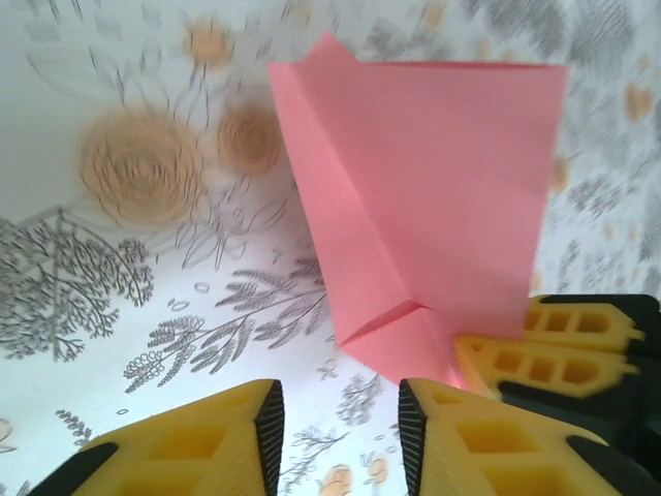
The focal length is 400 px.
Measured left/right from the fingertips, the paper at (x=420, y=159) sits 2.5cm to the right.
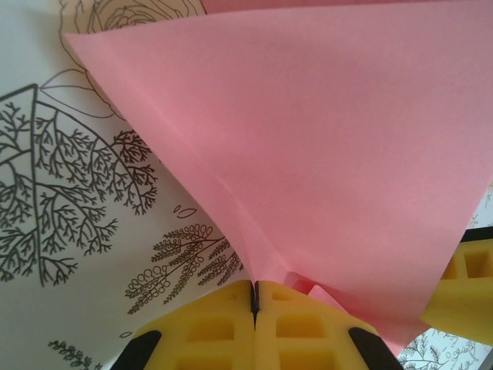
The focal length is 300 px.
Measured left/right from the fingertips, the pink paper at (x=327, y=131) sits 2.0cm to the right.
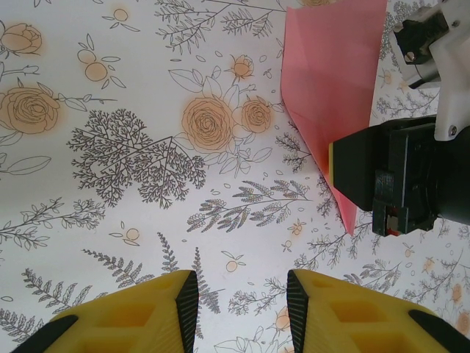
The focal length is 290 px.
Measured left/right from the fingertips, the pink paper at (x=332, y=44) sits 8.1cm to the right.
